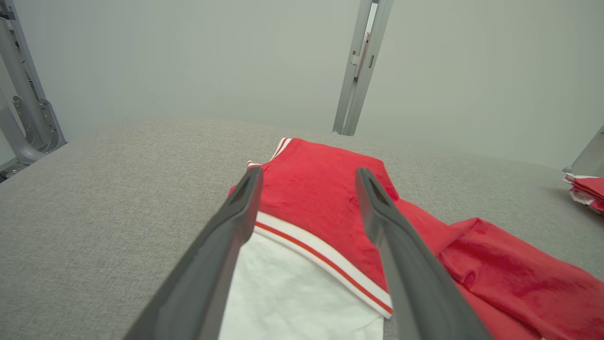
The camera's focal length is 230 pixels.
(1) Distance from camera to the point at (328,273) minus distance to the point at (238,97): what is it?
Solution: -0.567 m
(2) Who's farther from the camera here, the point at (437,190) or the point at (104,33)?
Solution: The point at (104,33)
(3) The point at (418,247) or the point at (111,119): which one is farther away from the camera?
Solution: The point at (111,119)
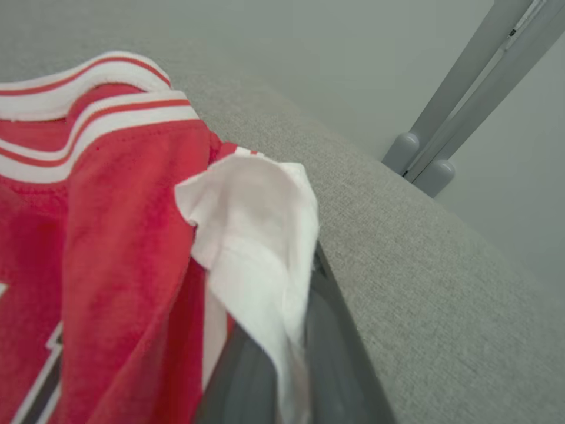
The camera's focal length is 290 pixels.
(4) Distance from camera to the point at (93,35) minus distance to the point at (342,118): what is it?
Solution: -0.277 m
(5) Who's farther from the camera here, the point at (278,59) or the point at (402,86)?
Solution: The point at (278,59)
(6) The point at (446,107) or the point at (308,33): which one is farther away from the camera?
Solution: The point at (308,33)
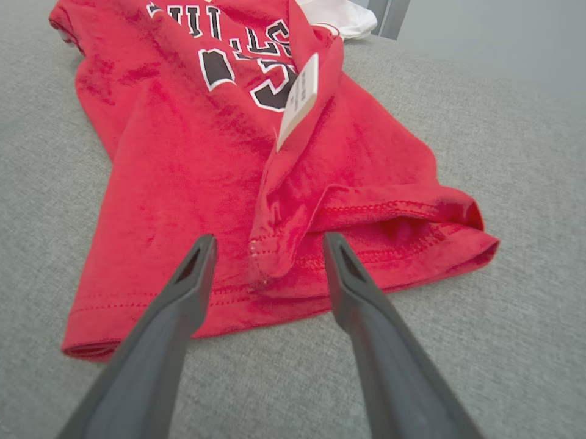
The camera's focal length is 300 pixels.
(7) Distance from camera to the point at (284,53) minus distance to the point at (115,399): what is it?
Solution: 0.201 m
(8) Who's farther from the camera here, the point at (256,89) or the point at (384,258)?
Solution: The point at (256,89)
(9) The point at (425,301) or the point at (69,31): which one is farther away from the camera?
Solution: The point at (69,31)
